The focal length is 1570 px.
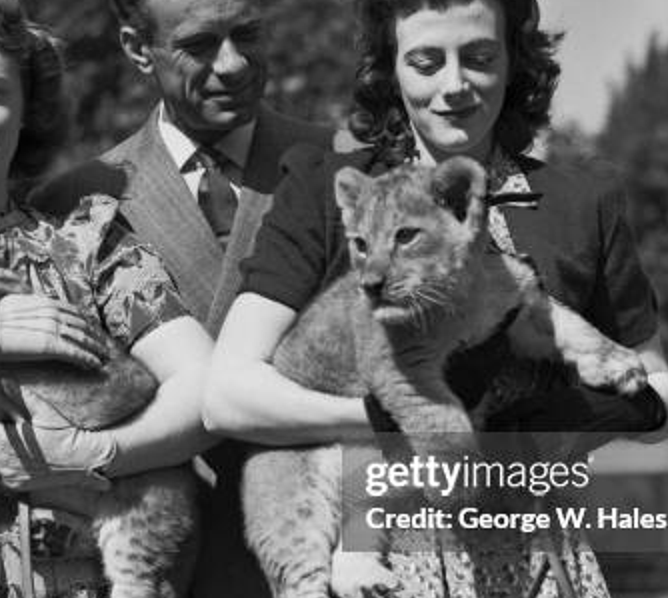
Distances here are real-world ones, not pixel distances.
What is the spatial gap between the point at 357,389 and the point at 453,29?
3.23ft

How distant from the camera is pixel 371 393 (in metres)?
4.12

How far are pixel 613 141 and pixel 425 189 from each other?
40785 millimetres

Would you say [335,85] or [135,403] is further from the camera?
[335,85]

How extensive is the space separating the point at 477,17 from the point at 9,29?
4.49 ft

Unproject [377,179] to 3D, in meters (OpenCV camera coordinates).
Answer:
(0.11, -0.31, 4.06)

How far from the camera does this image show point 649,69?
47670 millimetres

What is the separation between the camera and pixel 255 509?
4.32 metres

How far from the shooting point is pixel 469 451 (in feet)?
13.1

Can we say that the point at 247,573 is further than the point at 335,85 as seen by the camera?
No

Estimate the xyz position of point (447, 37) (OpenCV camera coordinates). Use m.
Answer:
(0.30, -0.69, 4.16)

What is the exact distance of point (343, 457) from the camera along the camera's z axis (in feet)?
13.8

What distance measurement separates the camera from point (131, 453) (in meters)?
4.21

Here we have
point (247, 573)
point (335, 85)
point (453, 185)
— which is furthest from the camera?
point (335, 85)

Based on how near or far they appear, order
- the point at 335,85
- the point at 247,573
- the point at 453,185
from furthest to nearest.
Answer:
the point at 335,85 → the point at 247,573 → the point at 453,185

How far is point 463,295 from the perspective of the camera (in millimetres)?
4093

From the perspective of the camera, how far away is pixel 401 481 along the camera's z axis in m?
4.03

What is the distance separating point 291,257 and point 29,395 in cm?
82

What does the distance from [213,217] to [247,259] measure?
77 centimetres

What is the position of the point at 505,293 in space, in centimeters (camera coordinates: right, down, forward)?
(45, -2, 413)

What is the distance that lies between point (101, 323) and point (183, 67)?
1066mm

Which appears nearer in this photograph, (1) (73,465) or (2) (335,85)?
(1) (73,465)

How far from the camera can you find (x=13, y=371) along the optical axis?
14.1 feet
